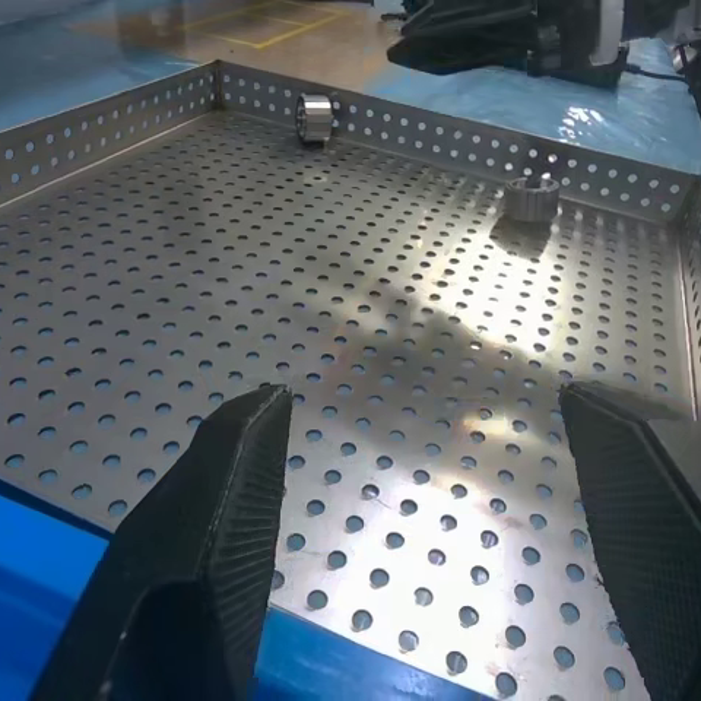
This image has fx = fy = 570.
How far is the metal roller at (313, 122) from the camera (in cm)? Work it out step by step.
Physical size: about 3.6 cm
Endpoints: (313, 95), (313, 143)
Apparent size = 143 - 95 = 48 px
Depth = focal length * physical size / apparent size = 570 * 3.6 / 48 = 42.8 cm
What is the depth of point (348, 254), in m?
0.341
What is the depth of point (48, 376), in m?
0.236
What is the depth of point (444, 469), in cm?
22.2
